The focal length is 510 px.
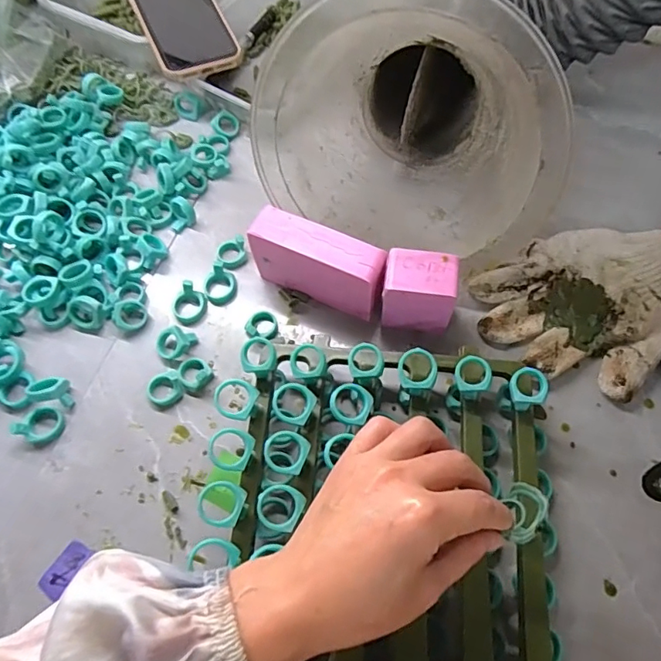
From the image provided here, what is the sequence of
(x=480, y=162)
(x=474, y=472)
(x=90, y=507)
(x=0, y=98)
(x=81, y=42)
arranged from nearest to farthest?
(x=474, y=472)
(x=90, y=507)
(x=480, y=162)
(x=0, y=98)
(x=81, y=42)

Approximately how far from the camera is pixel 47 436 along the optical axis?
39.6 centimetres

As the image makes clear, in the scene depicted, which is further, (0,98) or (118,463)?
(0,98)

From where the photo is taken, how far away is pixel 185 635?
0.22 meters

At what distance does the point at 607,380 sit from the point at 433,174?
0.23m

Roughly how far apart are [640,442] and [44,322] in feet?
1.61

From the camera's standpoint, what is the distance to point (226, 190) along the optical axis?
19.57 inches

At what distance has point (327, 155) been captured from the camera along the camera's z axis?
421 millimetres

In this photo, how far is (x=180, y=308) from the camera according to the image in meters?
0.45

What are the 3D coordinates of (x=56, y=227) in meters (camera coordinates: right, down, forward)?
(-0.234, -0.088, 0.448)

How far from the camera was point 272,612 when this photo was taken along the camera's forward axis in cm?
23.3

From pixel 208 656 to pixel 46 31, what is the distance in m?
0.59

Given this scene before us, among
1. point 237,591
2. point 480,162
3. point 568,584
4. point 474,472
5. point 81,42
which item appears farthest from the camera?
point 81,42

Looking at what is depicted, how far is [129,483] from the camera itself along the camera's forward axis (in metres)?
0.38

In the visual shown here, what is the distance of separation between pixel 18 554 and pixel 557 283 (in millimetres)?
464

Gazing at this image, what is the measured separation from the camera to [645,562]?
0.35 metres

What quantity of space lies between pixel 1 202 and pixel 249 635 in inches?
16.48

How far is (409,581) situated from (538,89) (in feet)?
0.95

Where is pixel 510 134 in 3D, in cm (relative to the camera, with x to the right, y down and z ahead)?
(13.3, -14.5, 37.0)

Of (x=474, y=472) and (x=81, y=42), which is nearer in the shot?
(x=474, y=472)

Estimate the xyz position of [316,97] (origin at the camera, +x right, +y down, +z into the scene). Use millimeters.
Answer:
(-10, -179, 393)

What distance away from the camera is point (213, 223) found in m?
0.48

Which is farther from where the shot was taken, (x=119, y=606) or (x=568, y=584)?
(x=568, y=584)
